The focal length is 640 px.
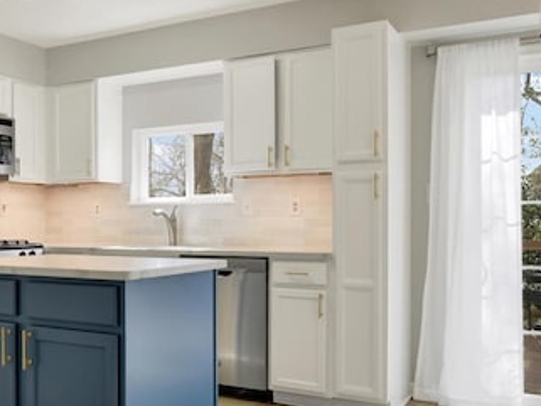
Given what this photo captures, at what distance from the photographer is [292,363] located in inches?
158

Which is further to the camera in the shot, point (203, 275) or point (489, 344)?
point (489, 344)

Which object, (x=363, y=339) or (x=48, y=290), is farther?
(x=363, y=339)

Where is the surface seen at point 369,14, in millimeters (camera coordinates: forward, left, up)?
(4142, -603, 1166)

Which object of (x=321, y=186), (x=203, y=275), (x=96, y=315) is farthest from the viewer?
(x=321, y=186)

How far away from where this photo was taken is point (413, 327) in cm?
427

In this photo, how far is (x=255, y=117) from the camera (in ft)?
14.4

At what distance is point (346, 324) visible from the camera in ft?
12.8

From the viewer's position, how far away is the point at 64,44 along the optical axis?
519 cm

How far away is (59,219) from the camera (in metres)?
5.58

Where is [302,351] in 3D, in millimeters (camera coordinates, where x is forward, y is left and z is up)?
(3980, -191, -914)

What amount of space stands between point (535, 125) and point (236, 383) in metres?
2.44

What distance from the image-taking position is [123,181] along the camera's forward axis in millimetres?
5373

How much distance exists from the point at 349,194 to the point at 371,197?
13 cm

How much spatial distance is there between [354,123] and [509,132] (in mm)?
917

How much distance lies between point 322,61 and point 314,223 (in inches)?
43.9

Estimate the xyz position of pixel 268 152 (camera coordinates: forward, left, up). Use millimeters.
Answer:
(4348, 19, 335)

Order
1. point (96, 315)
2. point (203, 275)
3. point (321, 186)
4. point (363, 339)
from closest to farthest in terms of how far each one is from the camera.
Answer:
point (96, 315), point (203, 275), point (363, 339), point (321, 186)

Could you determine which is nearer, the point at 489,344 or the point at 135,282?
the point at 135,282

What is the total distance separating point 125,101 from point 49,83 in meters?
0.65

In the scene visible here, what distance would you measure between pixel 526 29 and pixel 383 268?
166 cm

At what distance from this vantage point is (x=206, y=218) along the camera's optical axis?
498 cm

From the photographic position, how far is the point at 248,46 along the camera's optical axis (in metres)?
4.46
